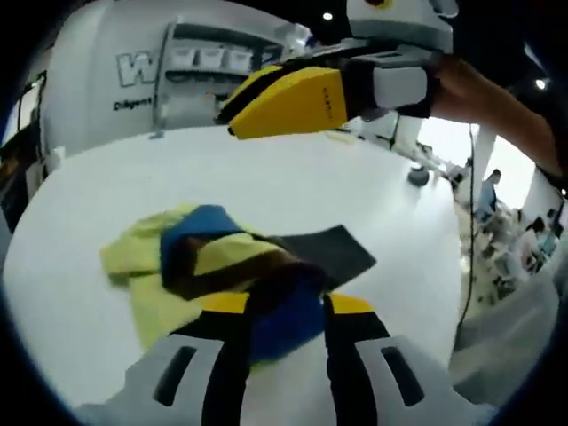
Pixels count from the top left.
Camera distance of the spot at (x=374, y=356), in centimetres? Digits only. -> 4.9
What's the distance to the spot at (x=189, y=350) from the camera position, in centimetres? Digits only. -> 4.9
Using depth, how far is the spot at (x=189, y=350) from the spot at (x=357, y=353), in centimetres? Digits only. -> 6.2
